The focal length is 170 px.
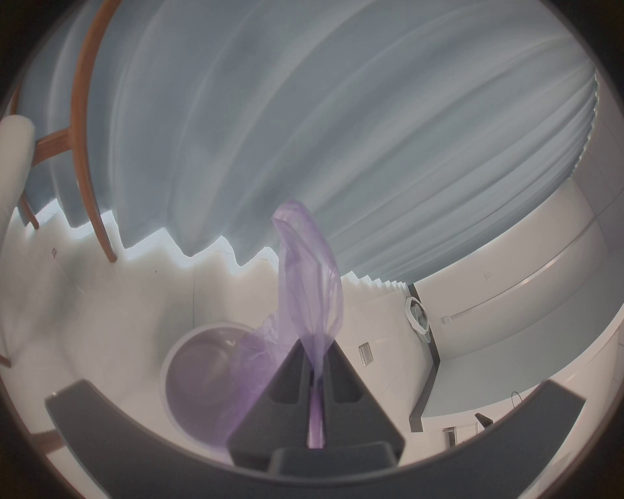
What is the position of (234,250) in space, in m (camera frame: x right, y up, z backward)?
(-0.272, -0.003, -0.565)

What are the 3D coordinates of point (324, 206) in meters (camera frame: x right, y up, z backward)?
(0.042, 0.144, -0.552)

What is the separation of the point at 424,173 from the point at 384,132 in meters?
0.213

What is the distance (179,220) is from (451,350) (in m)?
2.527

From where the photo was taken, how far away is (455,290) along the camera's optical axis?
4.967ft

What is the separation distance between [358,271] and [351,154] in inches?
29.06

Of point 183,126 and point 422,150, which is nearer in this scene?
point 183,126

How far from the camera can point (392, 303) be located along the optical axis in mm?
1377

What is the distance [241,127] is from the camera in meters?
0.261

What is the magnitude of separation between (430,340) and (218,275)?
83.77 inches

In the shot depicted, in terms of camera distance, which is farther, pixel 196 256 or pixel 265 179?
pixel 196 256

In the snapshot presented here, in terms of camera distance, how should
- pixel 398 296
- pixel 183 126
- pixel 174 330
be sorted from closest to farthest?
pixel 183 126
pixel 174 330
pixel 398 296

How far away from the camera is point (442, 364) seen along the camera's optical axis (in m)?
1.342

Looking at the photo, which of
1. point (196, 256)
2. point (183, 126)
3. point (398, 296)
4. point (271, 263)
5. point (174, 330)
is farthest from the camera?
point (398, 296)

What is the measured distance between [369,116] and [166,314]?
2.304 feet

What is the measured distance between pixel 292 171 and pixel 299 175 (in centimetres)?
2.0

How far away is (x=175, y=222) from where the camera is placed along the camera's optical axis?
0.402m

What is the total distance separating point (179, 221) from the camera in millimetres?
396

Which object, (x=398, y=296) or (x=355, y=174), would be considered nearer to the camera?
(x=355, y=174)

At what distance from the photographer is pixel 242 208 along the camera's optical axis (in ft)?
1.510

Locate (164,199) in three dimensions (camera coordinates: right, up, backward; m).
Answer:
(-0.366, 0.124, -0.328)

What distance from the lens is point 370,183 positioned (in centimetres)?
47.3

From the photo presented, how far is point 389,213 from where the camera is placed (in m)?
0.592
